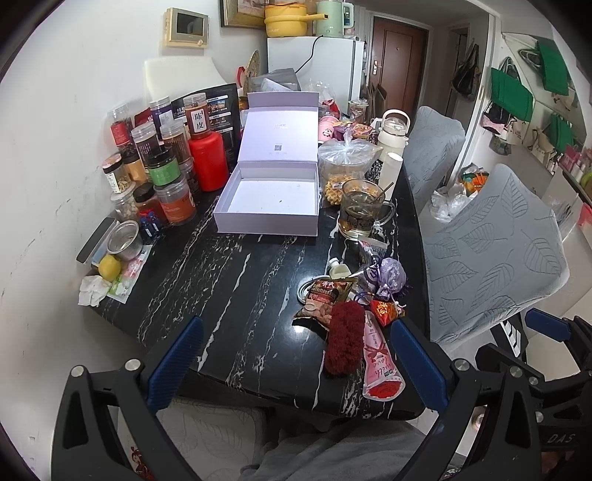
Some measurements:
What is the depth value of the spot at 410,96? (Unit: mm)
About 2850mm from the camera.

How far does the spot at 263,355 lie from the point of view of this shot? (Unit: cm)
I'd estimate 32.4cm.

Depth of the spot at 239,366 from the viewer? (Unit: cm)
About 31.0cm from the camera.

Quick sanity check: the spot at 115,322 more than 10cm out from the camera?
Yes

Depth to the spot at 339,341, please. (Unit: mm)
It's 276mm away.

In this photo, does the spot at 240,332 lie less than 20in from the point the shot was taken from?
Yes

